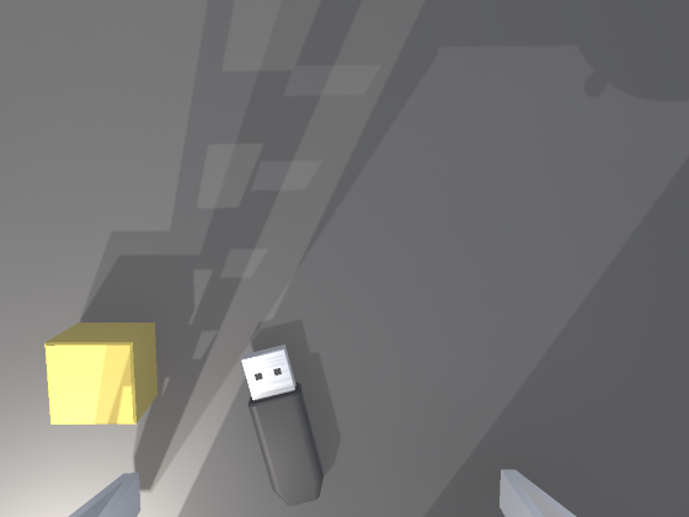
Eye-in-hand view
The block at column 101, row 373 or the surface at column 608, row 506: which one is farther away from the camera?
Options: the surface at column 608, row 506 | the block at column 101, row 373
the surface at column 608, row 506
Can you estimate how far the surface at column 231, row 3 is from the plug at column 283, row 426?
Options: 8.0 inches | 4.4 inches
4.4 inches
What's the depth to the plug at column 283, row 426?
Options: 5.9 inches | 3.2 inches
5.9 inches
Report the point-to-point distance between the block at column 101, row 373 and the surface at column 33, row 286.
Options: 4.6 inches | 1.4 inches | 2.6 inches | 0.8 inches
1.4 inches
